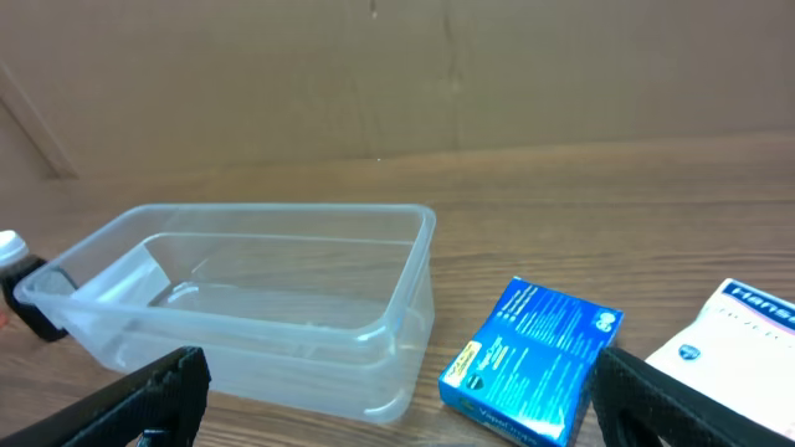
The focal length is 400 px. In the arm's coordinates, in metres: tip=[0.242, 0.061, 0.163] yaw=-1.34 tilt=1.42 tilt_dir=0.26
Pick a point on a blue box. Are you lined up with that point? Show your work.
Blue box: at (512, 383)
Going straight down, the gripper lands: below the image
Offset right in the image: about 0.047 m
Offset up in the image: about 0.092 m
Image right, in the arm's axes = (cos(yaw), sin(yaw)) = (cos(-1.34), sin(-1.34)) = (0.229, -0.973)
Image up, in the arm's axes = (-sin(yaw), cos(yaw)) = (0.973, 0.229)
Move = offset right * image right + offset up * image up = 0.047 * (0.229, -0.973) + 0.092 * (0.973, 0.229) = (0.100, -0.025) m
New position = tip + move = (0.242, 0.061) + (0.100, -0.025) = (0.342, 0.036) m
Distance to move = sqrt(0.100^2 + (-0.025)^2) = 0.103 m
Lined up (within 0.02 m)? 0.103 >= 0.02, so no
